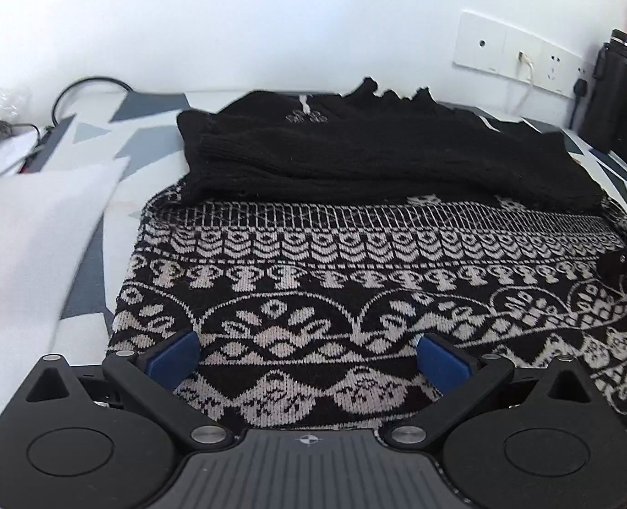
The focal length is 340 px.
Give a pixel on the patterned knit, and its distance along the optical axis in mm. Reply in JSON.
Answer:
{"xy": [352, 299], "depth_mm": 173}

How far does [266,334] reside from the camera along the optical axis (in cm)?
15.6

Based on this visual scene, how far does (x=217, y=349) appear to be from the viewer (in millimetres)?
147

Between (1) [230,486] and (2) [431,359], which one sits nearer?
(1) [230,486]

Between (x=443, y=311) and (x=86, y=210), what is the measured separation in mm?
262

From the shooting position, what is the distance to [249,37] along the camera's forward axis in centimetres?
37.8

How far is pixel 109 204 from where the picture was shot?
233 millimetres

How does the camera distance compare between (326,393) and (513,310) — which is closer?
(326,393)

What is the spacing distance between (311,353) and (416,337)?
2.03 inches

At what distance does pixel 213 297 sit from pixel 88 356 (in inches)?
2.96

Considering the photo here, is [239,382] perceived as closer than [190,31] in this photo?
Yes

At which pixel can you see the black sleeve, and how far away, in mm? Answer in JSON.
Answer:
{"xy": [352, 157], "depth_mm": 241}

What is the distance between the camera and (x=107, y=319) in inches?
6.25

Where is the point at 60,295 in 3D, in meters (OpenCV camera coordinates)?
(-0.155, 0.026, 0.168)

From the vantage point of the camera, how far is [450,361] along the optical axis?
4.22 inches

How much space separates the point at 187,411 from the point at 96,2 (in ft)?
1.651

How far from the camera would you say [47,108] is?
36.8 cm

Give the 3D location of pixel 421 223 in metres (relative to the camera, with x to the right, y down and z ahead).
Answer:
(0.072, -0.021, 0.220)

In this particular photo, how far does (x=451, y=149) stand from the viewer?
0.267 m
